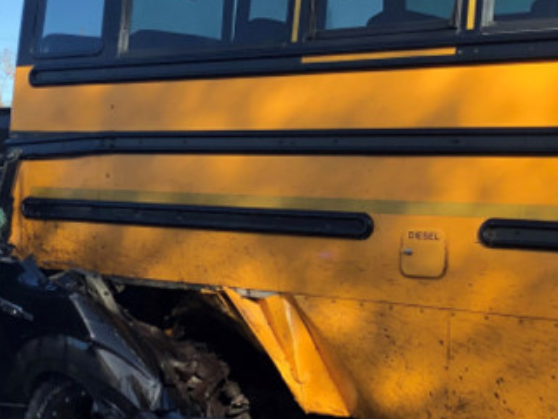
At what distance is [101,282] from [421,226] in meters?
1.56

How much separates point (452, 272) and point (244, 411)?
4.38 feet

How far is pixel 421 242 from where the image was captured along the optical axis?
4.32 m

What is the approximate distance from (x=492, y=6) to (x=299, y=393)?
5.67 feet

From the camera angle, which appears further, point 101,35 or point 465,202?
point 101,35

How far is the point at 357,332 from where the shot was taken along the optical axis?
4499 millimetres

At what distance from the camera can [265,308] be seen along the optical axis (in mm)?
4619

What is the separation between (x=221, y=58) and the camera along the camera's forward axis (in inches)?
194

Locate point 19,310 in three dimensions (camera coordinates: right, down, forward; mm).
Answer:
(-1237, 481, 5077)

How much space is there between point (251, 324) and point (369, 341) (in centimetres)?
50

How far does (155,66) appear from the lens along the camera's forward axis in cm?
511

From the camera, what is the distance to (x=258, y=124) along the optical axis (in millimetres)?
4756

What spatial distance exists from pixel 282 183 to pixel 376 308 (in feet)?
2.21

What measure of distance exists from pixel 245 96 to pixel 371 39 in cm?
62

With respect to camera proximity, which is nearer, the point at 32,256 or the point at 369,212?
the point at 369,212

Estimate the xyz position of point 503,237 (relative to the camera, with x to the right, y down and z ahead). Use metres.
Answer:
(0.82, 0.11, 4.16)

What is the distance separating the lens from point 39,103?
5.54m

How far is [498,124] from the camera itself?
4186 mm

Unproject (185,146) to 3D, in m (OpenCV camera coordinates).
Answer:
(-0.43, -0.29, 4.96)

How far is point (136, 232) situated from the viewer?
5086mm

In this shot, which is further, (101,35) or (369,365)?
(101,35)
